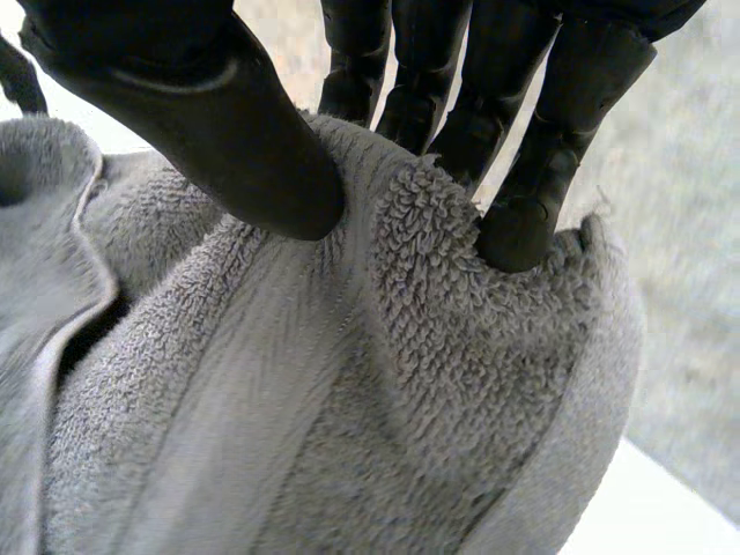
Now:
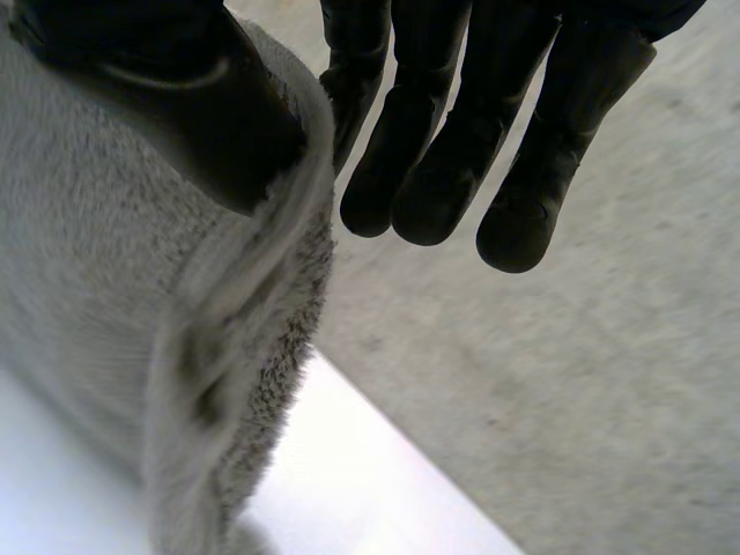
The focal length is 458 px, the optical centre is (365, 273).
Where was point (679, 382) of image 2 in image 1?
out of view
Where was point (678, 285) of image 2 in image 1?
out of view
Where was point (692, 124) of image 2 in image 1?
out of view
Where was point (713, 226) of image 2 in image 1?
out of view
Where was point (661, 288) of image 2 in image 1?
out of view
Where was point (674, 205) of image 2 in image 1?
out of view
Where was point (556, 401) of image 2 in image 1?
out of view
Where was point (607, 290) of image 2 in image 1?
out of view
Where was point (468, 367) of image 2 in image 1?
[652, 306]
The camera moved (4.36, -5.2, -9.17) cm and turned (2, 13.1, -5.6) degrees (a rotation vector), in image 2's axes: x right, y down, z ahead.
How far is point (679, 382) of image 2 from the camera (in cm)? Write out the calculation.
In image 1: out of view, so can't triangulate
Estimated depth ~ 54.9 cm
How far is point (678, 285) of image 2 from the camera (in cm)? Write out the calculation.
In image 1: out of view, so can't triangulate
Estimated depth ~ 54.6 cm
